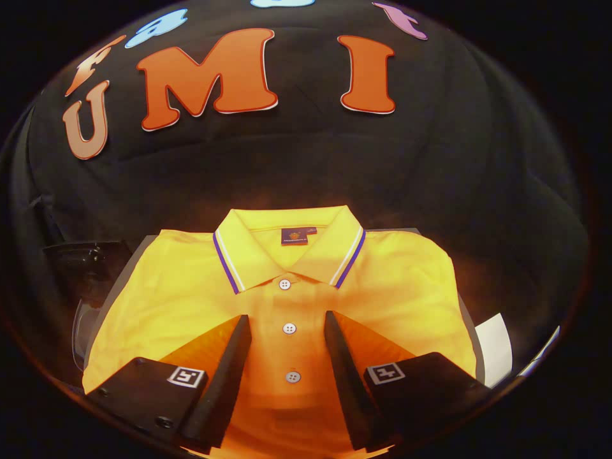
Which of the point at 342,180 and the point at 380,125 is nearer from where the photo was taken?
the point at 380,125

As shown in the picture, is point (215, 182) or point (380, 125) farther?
point (215, 182)

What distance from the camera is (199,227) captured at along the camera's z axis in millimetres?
665

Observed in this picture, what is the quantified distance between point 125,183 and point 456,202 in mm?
1259

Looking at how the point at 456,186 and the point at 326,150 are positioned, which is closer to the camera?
the point at 326,150

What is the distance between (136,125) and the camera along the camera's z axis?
35.7cm

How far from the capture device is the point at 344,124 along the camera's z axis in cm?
48.1

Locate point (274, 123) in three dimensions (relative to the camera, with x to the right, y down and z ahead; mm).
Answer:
(-75, -318, 463)

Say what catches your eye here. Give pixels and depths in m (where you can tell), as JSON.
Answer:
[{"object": "black cloth wall", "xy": [447, 166], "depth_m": 0.562}, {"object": "folded yellow polo shirt", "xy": [282, 299]}]

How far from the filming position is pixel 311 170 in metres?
0.57

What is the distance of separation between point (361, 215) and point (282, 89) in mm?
517

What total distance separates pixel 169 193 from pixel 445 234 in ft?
3.71

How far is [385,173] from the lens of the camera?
588mm

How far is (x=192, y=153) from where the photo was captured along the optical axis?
47.9 cm

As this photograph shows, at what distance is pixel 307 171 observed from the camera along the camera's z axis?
1.888 ft

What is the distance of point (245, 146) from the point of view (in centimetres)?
49.8

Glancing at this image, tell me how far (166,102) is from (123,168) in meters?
0.30

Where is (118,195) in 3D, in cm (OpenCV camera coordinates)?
(-67.6, -15.2, 49.7)
